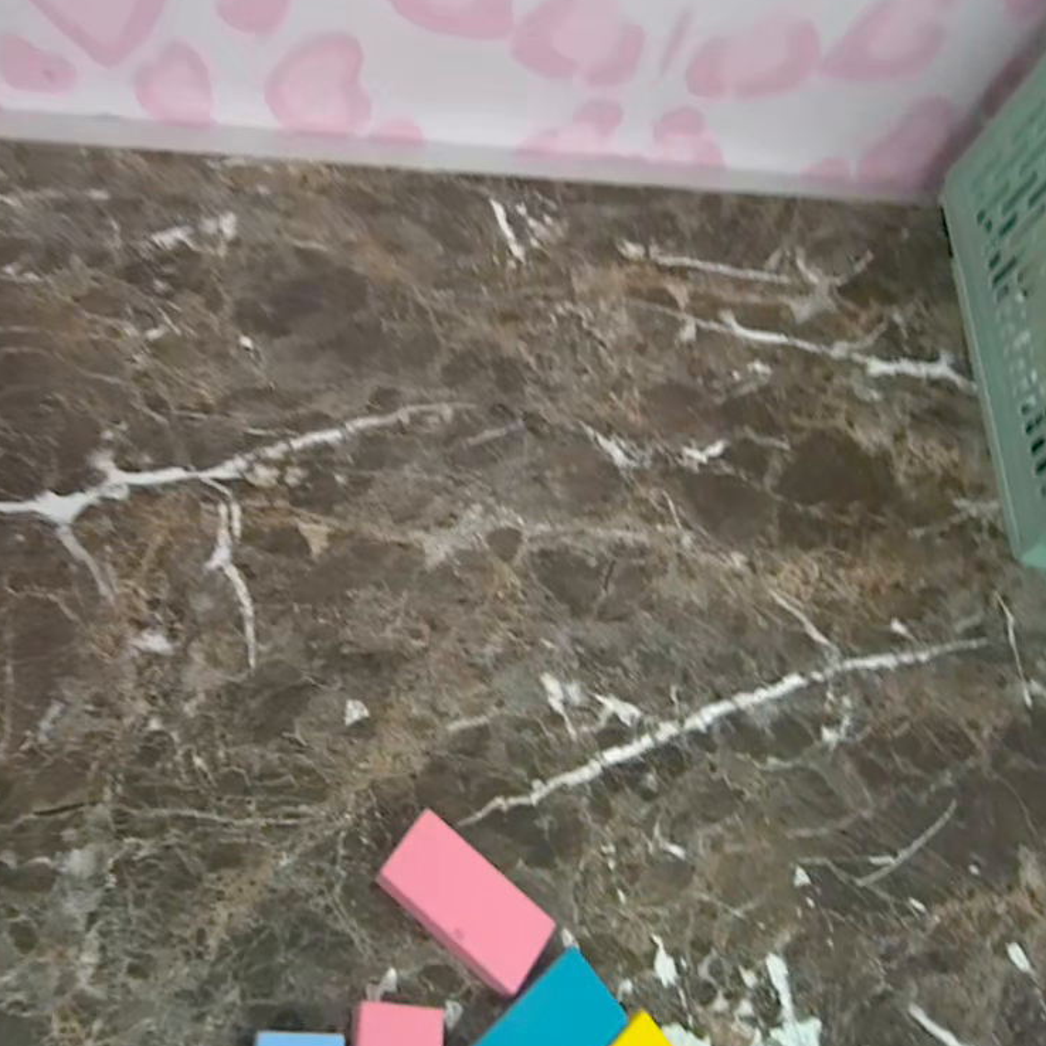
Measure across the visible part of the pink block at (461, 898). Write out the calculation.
True size ≈ 6.1 cm
Edge pixels: (400, 843), (533, 963)
Apparent size = √((533 - 400)² + (963 - 843)²) = 179 px
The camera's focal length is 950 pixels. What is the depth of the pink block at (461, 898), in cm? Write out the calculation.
Depth = focal length × true size / apparent size = 950 × 6.1 / 179 = 32.4 cm
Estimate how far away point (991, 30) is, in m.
0.548
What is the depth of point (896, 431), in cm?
50.7
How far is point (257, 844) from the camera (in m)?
0.348
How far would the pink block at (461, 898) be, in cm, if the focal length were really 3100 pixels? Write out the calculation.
Depth = focal length × true size / apparent size = 3100 × 6.1 / 179 = 105.6 cm
